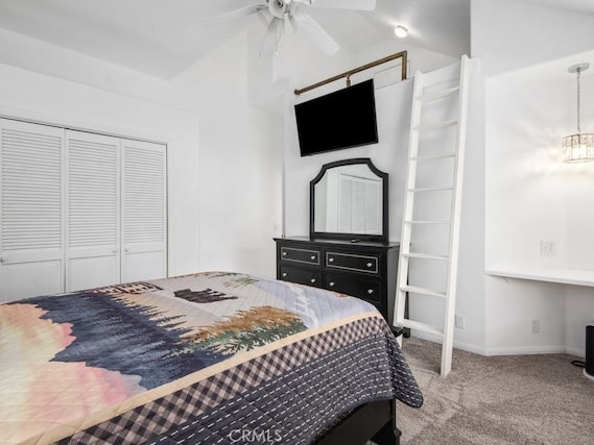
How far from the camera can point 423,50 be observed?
430 cm

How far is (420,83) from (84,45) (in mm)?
2958

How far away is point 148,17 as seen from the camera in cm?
277

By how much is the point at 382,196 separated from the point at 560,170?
1421 millimetres

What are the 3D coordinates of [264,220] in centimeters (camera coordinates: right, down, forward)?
(-45, -3, 482)

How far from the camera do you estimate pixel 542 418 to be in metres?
1.80

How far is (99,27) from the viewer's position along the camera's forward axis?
113 inches

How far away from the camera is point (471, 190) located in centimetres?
270

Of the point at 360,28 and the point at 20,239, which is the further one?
the point at 360,28

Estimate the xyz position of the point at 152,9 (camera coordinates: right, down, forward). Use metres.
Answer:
(-1.11, -1.65, 2.70)

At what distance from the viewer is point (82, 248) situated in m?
3.19

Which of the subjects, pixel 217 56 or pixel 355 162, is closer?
pixel 355 162

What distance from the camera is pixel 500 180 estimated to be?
2.67 meters

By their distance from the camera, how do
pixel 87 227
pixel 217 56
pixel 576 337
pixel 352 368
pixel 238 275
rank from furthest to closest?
pixel 217 56 → pixel 87 227 → pixel 576 337 → pixel 238 275 → pixel 352 368

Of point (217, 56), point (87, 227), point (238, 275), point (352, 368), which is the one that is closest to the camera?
point (352, 368)

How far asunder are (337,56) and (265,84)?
1.25 m

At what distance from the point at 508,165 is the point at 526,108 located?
1.61 ft

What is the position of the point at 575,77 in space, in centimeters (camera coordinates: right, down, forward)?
(214, -111, 257)

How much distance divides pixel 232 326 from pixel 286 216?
9.99 ft

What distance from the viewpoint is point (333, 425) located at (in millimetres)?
1278

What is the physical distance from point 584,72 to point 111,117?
4.00 metres

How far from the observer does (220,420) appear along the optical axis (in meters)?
0.90
